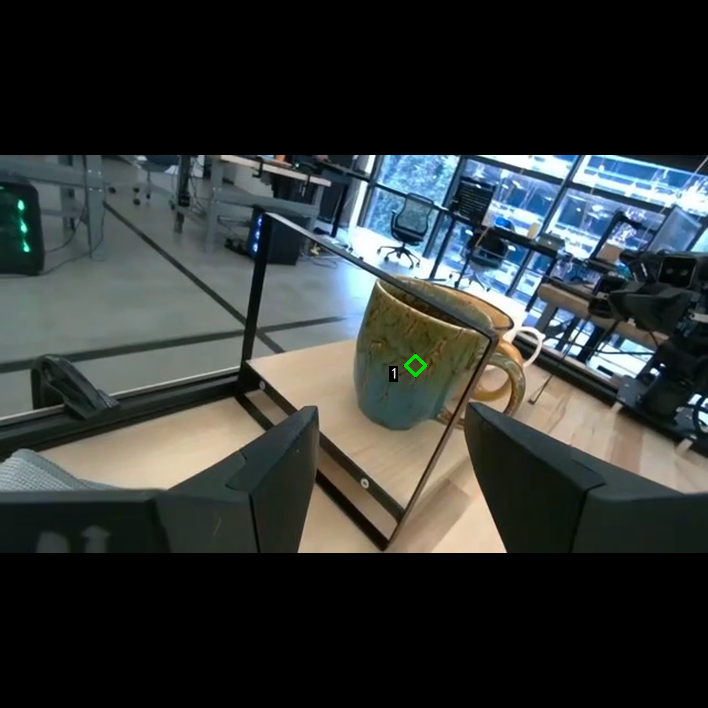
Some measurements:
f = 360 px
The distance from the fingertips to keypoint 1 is 16 cm.
